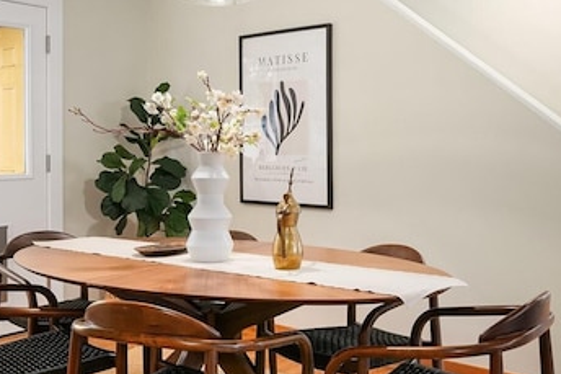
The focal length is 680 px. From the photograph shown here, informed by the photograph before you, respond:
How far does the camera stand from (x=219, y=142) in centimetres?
235

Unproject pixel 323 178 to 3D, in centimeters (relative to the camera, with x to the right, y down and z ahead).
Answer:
(25, -5, 397)

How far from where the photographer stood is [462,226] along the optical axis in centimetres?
346

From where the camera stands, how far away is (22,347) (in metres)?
2.37

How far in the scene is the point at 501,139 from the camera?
3.30 m

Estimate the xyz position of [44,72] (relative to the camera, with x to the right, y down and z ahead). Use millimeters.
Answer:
(-1516, -737, 4382)

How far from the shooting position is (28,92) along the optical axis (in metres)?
4.31

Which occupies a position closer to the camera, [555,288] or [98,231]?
[555,288]

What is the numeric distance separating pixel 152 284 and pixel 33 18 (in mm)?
2888

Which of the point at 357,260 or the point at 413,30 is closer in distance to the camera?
the point at 357,260

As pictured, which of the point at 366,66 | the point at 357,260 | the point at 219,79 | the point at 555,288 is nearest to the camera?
the point at 357,260

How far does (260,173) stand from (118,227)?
40.6 inches

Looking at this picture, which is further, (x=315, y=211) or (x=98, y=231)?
(x=98, y=231)

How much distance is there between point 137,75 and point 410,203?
236 centimetres

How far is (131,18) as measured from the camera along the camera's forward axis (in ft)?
16.0

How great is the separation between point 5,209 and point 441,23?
2.99m

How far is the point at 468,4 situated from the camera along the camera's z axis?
434 centimetres

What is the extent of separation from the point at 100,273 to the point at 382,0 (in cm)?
225

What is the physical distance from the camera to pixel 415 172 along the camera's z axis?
3.61m

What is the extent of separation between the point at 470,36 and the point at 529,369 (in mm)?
2115

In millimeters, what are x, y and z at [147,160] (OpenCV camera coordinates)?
(-913, -182, 4695)

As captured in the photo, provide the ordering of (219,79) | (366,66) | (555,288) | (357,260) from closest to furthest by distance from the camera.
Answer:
1. (357,260)
2. (555,288)
3. (366,66)
4. (219,79)

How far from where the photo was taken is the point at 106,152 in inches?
187
